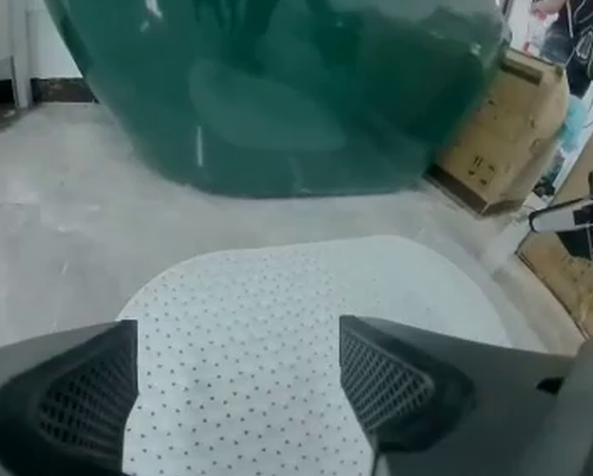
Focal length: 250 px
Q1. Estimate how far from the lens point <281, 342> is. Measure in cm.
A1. 30.0

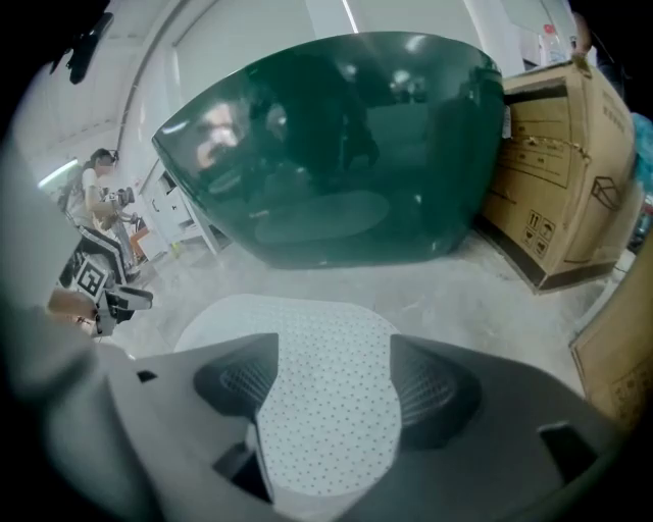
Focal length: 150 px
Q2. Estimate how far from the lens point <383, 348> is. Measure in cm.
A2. 26.0

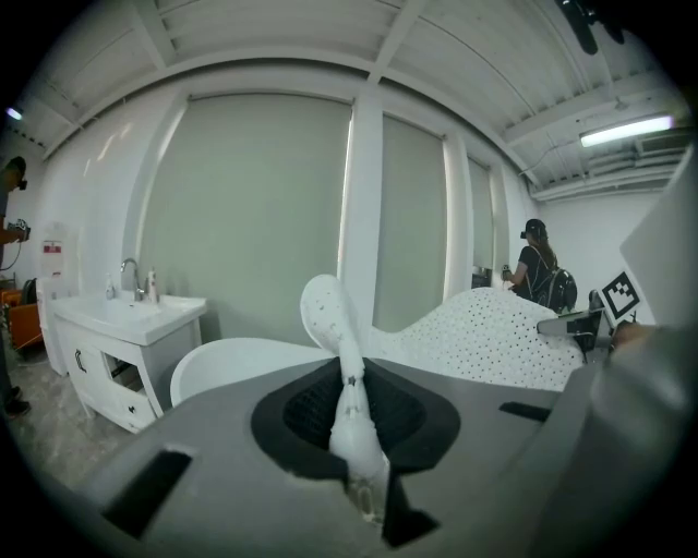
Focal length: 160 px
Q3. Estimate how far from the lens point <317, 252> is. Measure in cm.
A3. 107.9

